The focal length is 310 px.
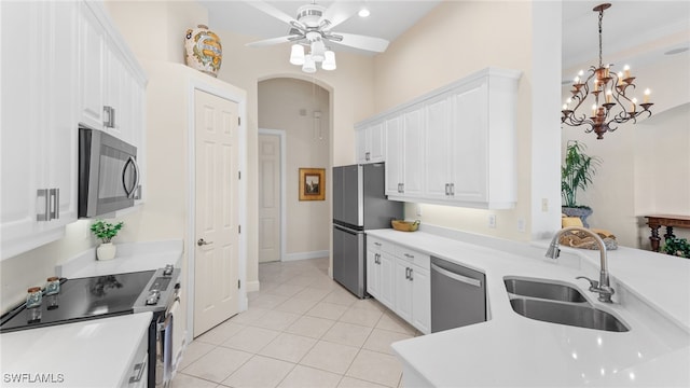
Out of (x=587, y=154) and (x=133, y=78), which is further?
(x=587, y=154)

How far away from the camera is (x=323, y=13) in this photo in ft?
7.70

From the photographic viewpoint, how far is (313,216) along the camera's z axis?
6309 millimetres

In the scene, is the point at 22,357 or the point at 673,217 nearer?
the point at 22,357

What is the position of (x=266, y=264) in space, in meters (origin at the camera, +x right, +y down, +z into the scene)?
(-1.47, 1.32, 5.81)

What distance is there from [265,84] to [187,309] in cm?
431

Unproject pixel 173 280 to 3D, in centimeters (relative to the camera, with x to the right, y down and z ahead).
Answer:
(-110, 56, 199)

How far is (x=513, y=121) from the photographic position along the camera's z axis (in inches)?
106

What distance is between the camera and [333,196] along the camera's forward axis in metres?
4.67

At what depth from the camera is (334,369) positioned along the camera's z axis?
250 centimetres

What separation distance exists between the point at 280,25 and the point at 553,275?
4.07m

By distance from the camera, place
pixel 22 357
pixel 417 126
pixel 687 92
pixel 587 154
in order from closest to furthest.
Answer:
pixel 22 357, pixel 417 126, pixel 687 92, pixel 587 154

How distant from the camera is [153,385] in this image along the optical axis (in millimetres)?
1545

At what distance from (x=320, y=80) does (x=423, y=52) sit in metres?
1.58

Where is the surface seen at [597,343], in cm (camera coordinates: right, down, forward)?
(89, 52, 109)

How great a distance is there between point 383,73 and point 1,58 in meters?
4.46

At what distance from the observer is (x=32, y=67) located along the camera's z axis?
1.05 metres

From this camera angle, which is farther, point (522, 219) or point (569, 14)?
point (569, 14)

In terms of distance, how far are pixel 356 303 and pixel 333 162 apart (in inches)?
83.0

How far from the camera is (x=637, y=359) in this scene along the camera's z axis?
993 mm

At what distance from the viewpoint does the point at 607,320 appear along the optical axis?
57.3 inches

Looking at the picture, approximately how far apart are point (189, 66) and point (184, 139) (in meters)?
0.91

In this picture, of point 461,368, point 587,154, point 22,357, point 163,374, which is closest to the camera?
point 461,368
